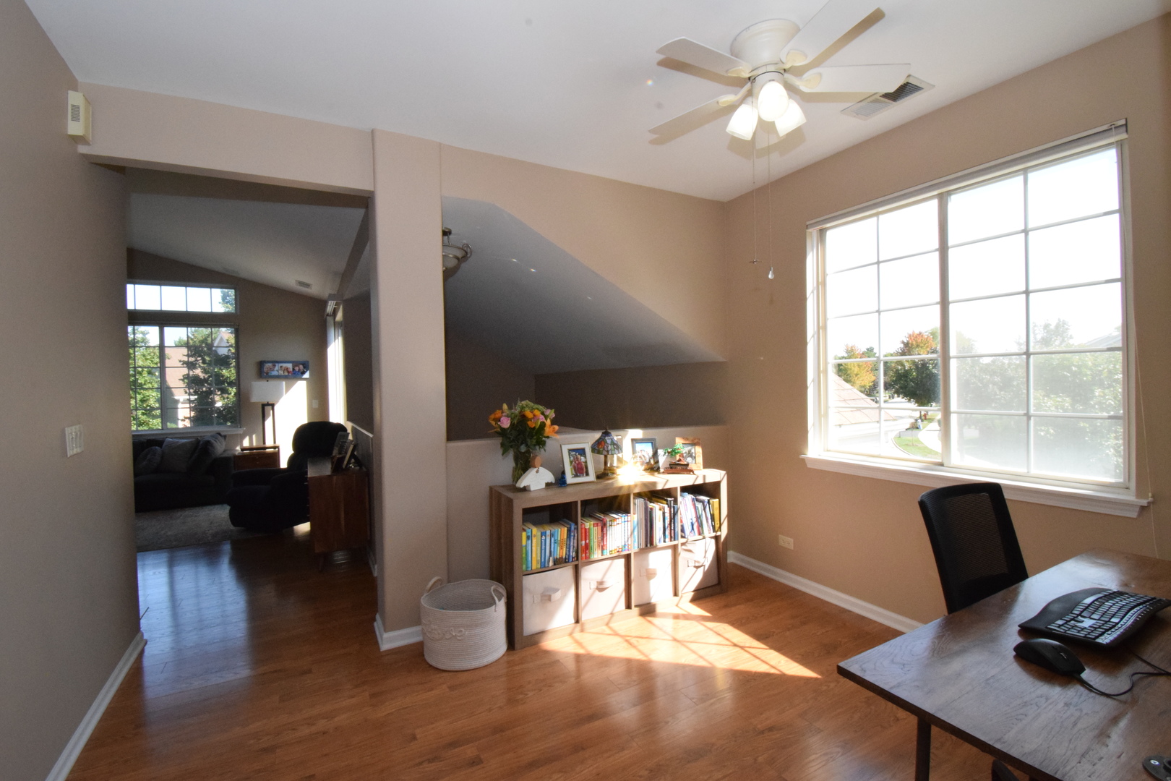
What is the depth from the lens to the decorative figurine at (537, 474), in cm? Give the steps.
Opposite edges: (539, 455), (518, 488)
Physical size across the line of sight ≈ 21.6 cm
Size in the image = √((539 − 518)² + (488 − 455)²) = 39 px
Focal length ≈ 490 px
Distance from the camera = focal length × physical size / size in the image = 490 × 21.6 / 39 = 271.4 cm
